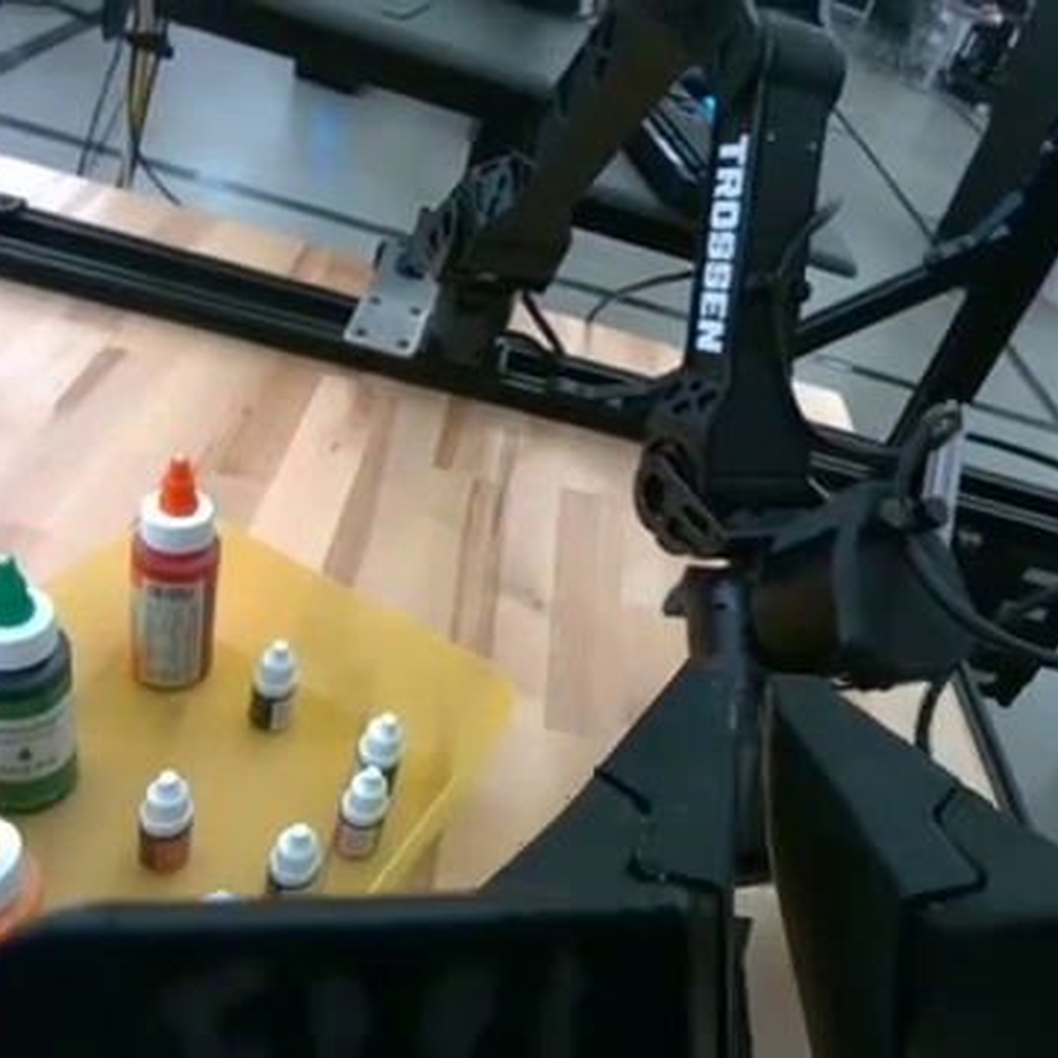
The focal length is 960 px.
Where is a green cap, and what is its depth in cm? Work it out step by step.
Location: (7, 589)
Edge pixels: (8, 553), (8, 627)
Size in the image = 627 - 553 = 74 px
Actual size: about 2.6 cm
Depth = focal length * actual size / size in the image = 960 * 2.6 / 74 = 33.7 cm
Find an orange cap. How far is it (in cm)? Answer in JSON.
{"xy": [177, 480], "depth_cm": 38.3}
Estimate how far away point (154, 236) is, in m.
0.728
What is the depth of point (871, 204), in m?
4.313
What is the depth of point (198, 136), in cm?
291.3
